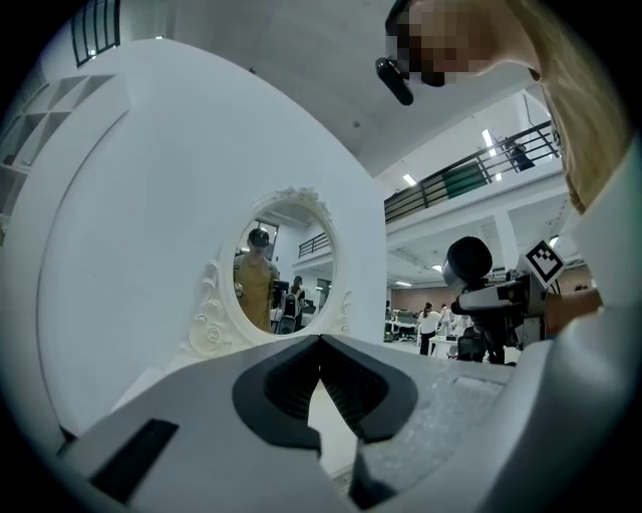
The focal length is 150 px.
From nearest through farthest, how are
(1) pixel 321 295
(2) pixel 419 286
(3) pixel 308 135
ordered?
(1) pixel 321 295
(3) pixel 308 135
(2) pixel 419 286

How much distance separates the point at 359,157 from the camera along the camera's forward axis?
456.1 centimetres

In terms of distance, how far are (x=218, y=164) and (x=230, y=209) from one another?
0.22 metres

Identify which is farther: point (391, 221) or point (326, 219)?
point (391, 221)

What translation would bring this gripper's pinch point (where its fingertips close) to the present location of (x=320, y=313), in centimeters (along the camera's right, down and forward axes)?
(-0.2, 19.9, 56.2)

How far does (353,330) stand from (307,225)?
0.58m

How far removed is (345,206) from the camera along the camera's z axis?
0.87 m

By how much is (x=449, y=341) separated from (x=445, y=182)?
3534 millimetres

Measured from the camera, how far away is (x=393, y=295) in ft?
19.85

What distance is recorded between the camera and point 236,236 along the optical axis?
1.698ft

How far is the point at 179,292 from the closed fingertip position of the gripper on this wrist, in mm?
533

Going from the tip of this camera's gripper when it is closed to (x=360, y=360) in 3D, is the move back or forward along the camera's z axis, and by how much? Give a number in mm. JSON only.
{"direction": "back", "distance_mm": 40}

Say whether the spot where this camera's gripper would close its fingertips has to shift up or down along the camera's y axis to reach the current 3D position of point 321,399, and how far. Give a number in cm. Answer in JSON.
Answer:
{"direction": "down", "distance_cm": 43.9}

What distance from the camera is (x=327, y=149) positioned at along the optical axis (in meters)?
0.91

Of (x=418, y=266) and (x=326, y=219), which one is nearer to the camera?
(x=326, y=219)

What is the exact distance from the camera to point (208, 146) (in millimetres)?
482

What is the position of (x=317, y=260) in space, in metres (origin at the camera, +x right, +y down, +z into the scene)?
(-0.008, 0.009, 0.744)

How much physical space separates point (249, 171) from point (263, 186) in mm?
95

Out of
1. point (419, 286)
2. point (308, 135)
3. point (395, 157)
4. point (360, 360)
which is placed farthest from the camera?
point (419, 286)

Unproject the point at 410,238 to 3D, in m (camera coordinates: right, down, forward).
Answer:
(1.876, -0.395, 2.827)

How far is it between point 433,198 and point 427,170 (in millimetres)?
2350

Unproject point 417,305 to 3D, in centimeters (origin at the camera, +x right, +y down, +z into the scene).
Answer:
(422.4, 201.6, 569.9)

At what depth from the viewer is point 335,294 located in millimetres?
713

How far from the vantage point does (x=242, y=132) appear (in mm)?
579

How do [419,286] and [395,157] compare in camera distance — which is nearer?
[395,157]

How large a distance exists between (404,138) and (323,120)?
2303 millimetres

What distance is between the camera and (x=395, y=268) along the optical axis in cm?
491.9
